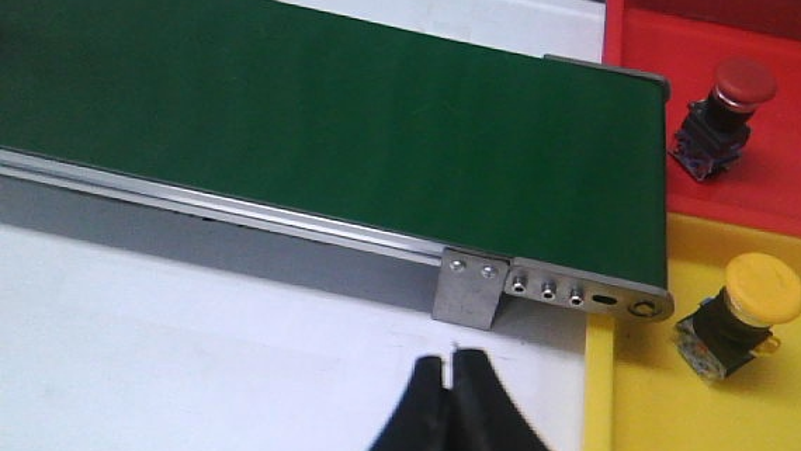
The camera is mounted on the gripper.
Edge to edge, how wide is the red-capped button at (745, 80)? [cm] 3.5
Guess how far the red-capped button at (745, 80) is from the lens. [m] 0.414
